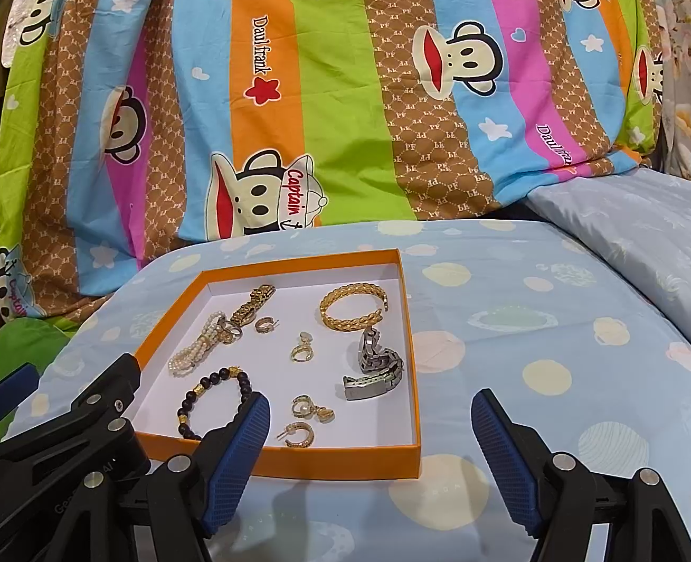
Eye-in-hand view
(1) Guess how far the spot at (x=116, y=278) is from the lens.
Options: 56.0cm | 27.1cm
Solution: 56.0cm
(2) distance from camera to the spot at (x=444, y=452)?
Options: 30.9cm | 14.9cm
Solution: 14.9cm
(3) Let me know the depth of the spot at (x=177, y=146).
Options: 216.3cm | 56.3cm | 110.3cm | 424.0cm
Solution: 56.3cm
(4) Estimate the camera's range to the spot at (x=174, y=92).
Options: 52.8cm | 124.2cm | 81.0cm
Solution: 52.8cm
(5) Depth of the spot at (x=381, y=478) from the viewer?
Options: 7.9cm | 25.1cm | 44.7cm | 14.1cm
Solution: 14.1cm
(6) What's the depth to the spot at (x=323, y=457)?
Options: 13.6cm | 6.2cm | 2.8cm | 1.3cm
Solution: 13.6cm
